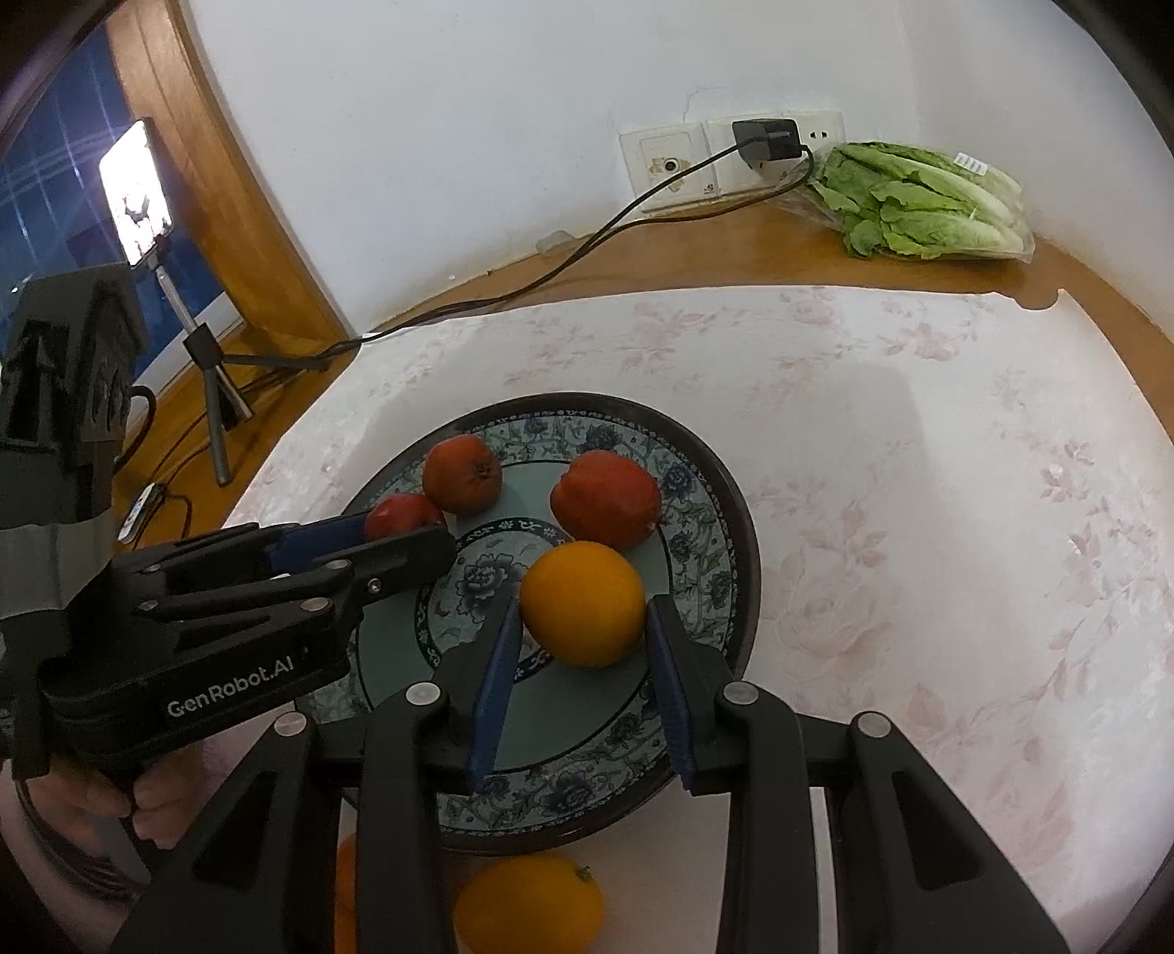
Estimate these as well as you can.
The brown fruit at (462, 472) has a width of 3.1 cm.
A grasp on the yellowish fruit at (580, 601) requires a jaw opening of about 3.4 cm.
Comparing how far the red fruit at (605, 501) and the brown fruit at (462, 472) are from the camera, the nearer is the red fruit.
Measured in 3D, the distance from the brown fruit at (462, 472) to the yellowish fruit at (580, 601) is 7.8 cm.
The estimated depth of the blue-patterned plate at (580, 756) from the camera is 10.9 cm.
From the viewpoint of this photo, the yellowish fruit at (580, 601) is 11.1 cm away.
